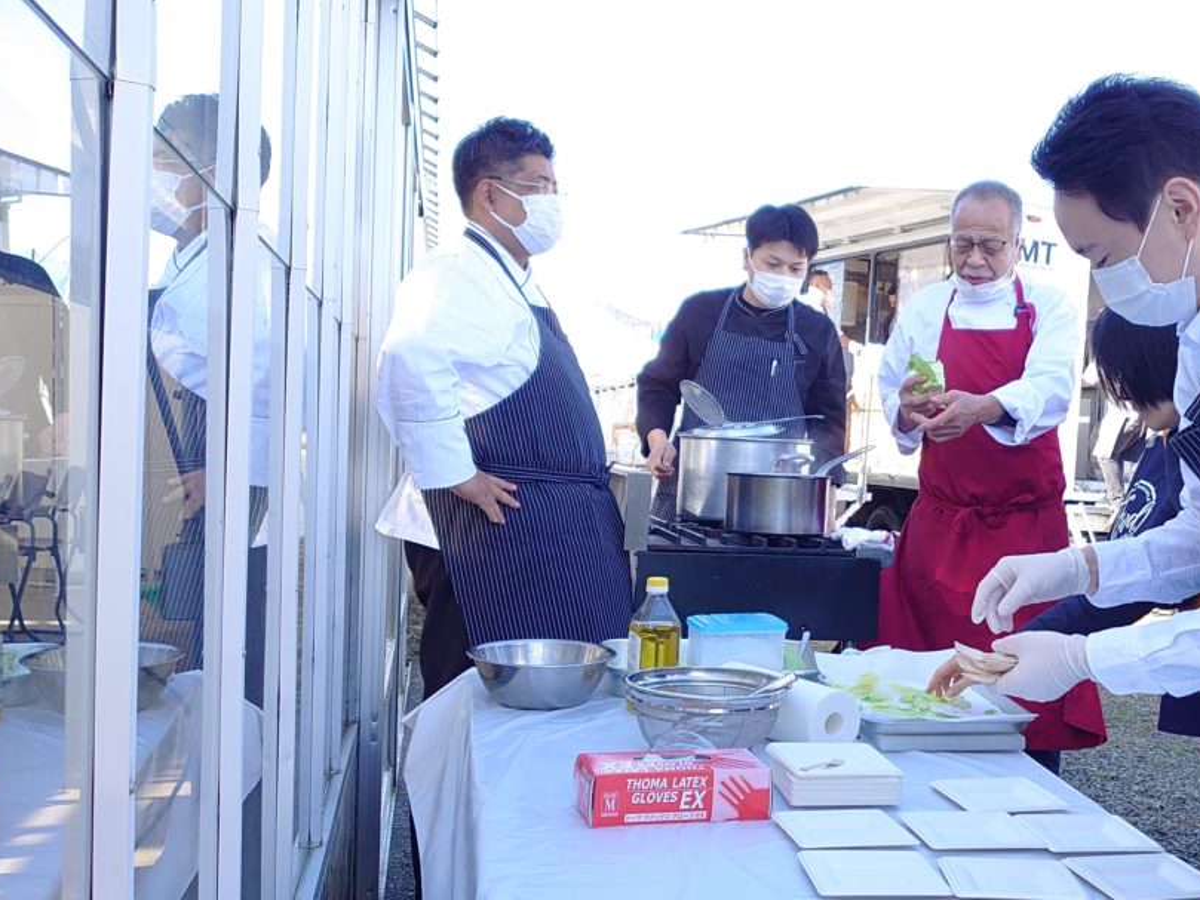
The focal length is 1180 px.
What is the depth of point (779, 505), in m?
3.08
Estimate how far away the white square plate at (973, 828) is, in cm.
155.6
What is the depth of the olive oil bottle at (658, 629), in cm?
223.4
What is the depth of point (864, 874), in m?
1.38
